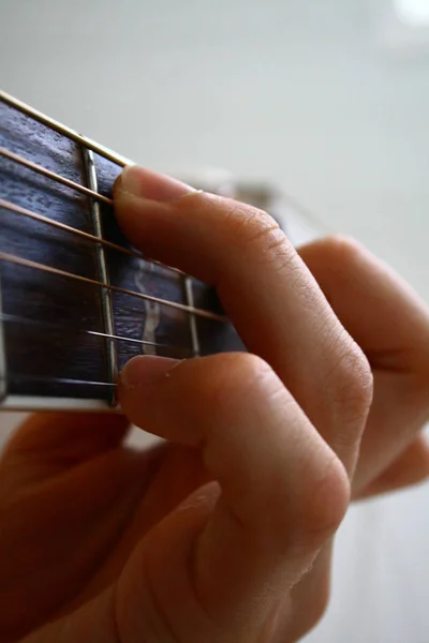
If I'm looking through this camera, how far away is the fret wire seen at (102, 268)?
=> Around 6.9 inches.
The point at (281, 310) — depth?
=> Around 7.2 inches.
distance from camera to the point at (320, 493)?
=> Around 6.5 inches.
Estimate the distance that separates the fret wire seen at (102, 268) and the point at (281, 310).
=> Around 1.3 inches.
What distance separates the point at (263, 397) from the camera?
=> Around 6.4 inches.
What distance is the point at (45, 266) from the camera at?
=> Around 6.4 inches.
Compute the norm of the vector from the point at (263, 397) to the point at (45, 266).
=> Around 1.7 inches.
